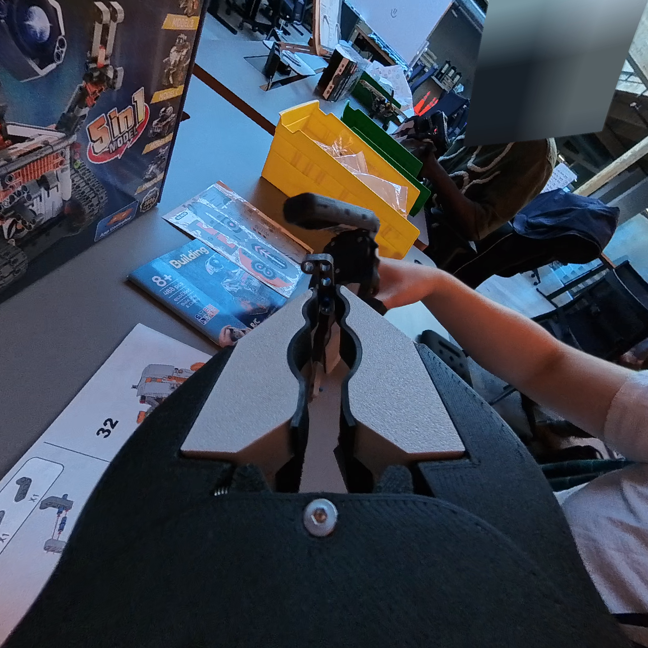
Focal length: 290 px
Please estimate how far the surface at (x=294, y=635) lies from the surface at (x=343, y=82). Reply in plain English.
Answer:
Somewhere around 53.3 inches.
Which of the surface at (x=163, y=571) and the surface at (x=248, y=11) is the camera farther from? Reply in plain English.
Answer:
Farther: the surface at (x=248, y=11)
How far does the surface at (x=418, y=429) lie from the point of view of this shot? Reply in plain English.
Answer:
Around 2.7 inches.
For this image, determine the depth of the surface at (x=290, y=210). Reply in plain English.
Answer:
I'd estimate 11.0 inches.
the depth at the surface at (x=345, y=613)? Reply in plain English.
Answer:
Depth: 1.6 inches.
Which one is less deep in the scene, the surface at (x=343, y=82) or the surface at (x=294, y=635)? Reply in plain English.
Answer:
The surface at (x=294, y=635) is closest.
